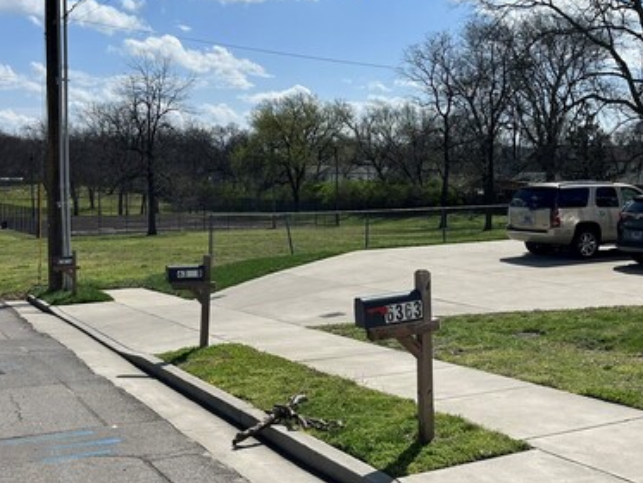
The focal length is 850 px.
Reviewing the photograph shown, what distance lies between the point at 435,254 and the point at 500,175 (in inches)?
2008

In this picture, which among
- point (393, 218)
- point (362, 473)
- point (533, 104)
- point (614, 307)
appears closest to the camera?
point (362, 473)

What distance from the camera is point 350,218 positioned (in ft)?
209

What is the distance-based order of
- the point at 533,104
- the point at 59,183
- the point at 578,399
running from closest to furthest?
the point at 578,399 → the point at 59,183 → the point at 533,104

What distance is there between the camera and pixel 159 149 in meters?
71.1

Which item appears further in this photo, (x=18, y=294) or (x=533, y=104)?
(x=533, y=104)

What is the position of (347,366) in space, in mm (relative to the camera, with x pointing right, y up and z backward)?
(288, -1366, -9410)

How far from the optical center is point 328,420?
274 inches

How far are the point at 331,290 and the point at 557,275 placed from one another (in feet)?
15.1

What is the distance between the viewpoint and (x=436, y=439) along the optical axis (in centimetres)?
621

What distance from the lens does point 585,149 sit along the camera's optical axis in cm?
5566

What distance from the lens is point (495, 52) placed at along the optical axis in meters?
53.3

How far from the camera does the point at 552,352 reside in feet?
31.0

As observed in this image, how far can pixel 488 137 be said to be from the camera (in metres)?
55.2

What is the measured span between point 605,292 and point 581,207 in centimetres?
581

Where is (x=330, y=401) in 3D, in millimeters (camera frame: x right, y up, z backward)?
(80, -1395, -7549)

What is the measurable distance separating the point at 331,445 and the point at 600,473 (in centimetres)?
192

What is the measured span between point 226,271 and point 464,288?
267 inches

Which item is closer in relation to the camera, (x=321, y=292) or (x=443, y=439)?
(x=443, y=439)

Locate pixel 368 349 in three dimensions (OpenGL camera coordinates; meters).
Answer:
(0.58, -1.32, -10.56)

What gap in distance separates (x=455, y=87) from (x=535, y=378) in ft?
168

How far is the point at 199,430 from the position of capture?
7483 millimetres

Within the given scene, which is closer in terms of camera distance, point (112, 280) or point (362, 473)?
point (362, 473)
